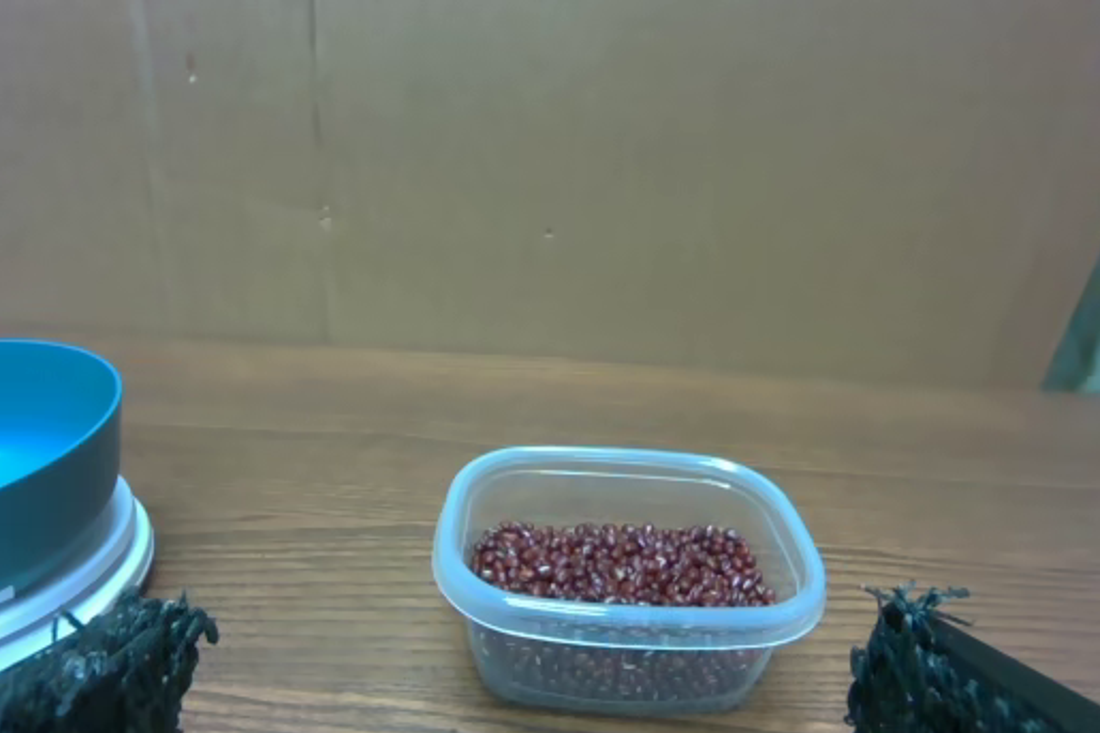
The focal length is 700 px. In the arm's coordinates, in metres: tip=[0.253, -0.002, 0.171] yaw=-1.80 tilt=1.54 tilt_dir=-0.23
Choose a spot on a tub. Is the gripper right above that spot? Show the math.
Tub: at (629, 610)
Spot straight below the gripper: below the image
Error right in the image ≈ 0.041 m
Error up in the image ≈ 0.118 m
Image right, in the arm's axes = (cos(yaw), sin(yaw)) = (cos(-1.80), sin(-1.80)) = (-0.227, -0.974)
Image up, in the arm's axes = (-sin(yaw), cos(yaw)) = (0.974, -0.227)
Move = error right · image right + error up · image up = 0.041 · (-0.227, -0.974) + 0.118 · (0.974, -0.227) = (0.106, -0.067) m
New position = tip + move = (0.253, -0.002) + (0.106, -0.067) = (0.359, -0.069) m
Length of the move = √(0.106² + (-0.067)²) = 0.125 m
Lined up (within 0.02 m)? 0.125 ≥ 0.02, so no
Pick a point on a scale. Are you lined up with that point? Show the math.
Scale: at (60, 575)
Spot straight below the gripper: below the image
Error right in the image ≈ -0.194 m
Error up in the image ≈ 0.155 m
Image right, in the arm's axes = (cos(yaw), sin(yaw)) = (cos(-1.80), sin(-1.80)) = (-0.227, -0.974)
Image up, in the arm's axes = (-sin(yaw), cos(yaw)) = (0.974, -0.227)
Move = error right · image right + error up · image up = -0.194 · (-0.227, -0.974) + 0.155 · (0.974, -0.227) = (0.195, 0.154) m
New position = tip + move = (0.253, -0.002) + (0.195, 0.154) = (0.448, 0.152) m
Length of the move = √(0.195² + 0.154²) = 0.248 m
Lined up (within 0.02 m)? 0.248 ≥ 0.02, so no
